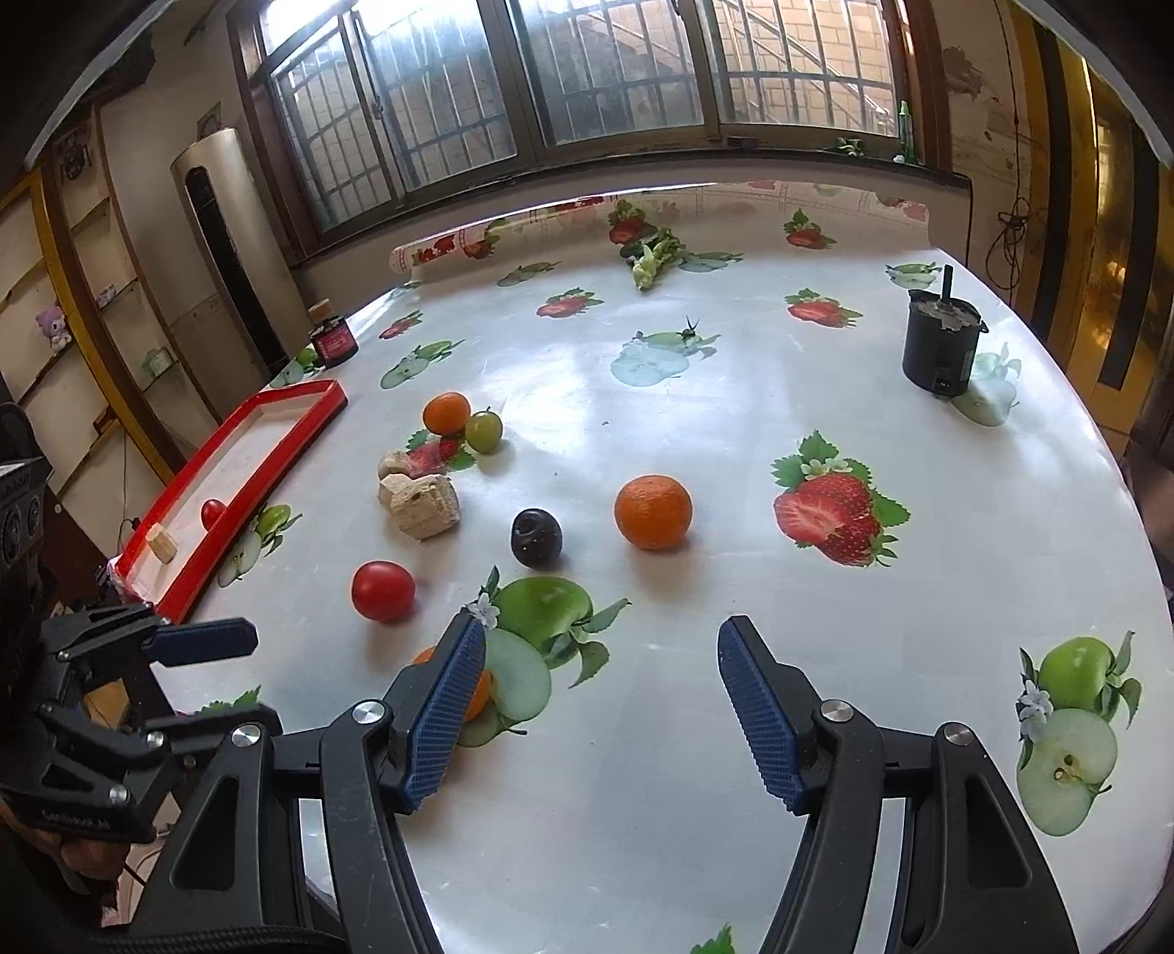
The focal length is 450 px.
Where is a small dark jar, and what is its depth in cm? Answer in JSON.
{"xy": [334, 342], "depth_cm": 50.4}
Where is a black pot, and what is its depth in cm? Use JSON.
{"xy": [943, 353], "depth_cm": 22.9}
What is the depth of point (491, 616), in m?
0.207
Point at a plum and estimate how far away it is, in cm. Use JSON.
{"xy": [538, 538], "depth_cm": 20.7}
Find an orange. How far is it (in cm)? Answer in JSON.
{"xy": [654, 512], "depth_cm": 20.0}
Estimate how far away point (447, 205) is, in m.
1.331
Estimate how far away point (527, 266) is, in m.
0.624
